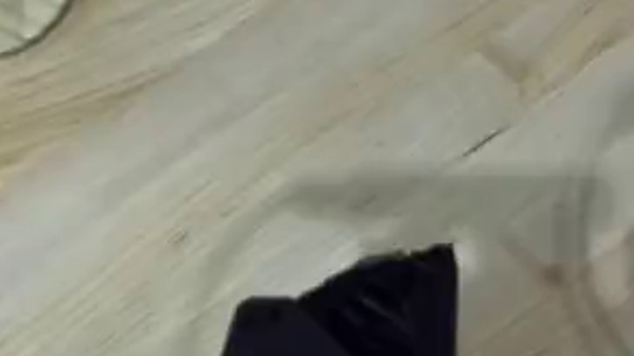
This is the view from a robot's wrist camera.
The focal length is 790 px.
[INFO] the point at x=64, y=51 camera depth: 48.0 centimetres.
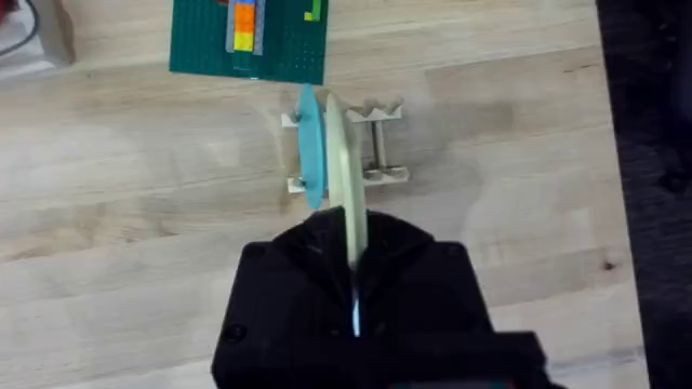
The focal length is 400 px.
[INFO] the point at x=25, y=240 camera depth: 40.4 centimetres.
